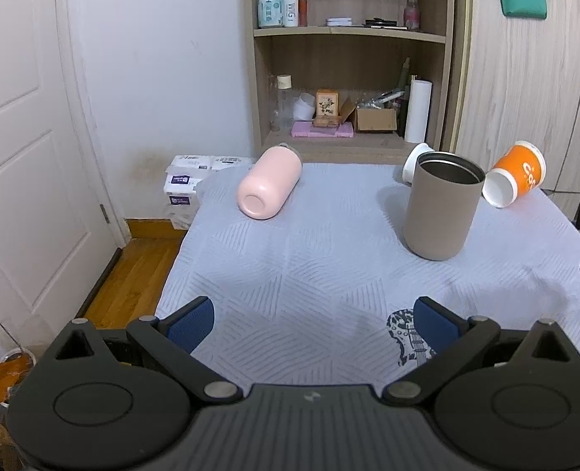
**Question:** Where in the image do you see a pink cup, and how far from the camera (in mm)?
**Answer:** (270, 187), 364 millimetres

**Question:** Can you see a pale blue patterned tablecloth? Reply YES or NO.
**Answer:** YES.

